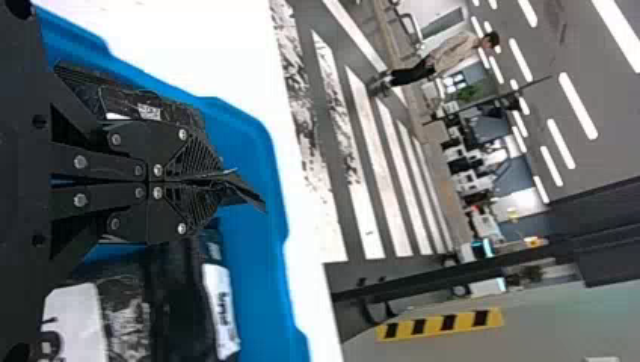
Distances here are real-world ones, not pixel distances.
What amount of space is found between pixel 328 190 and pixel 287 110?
5.850ft

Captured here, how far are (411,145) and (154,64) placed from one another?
5468 millimetres

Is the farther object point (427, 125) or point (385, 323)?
point (427, 125)

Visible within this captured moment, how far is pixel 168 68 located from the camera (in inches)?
13.82

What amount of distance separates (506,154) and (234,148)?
7030 mm

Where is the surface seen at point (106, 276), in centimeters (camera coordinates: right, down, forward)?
(-13.2, 5.9, 19.7)

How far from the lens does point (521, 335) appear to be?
173.4 cm

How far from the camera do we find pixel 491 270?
122.0cm

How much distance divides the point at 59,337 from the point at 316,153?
2.200m

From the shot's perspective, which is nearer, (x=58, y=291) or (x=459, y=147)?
(x=58, y=291)

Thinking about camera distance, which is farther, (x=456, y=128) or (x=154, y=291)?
(x=456, y=128)

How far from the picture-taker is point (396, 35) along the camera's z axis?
6.747 meters

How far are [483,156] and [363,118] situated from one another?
3.923 metres

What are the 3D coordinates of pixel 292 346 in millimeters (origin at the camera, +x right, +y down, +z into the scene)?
(-27, 136, 267)

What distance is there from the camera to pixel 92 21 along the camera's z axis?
29.0cm

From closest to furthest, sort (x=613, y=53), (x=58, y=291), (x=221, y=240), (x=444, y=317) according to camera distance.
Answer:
(x=58, y=291) < (x=221, y=240) < (x=444, y=317) < (x=613, y=53)

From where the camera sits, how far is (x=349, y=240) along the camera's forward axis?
7.606ft

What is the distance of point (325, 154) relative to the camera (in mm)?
2480

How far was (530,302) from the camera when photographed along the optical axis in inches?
70.22

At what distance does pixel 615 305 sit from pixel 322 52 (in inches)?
114.53

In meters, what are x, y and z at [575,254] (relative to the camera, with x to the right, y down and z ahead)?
(0.907, 0.269, 1.172)

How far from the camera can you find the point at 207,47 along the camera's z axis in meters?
0.424

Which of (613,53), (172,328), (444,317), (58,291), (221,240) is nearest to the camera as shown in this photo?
(58,291)
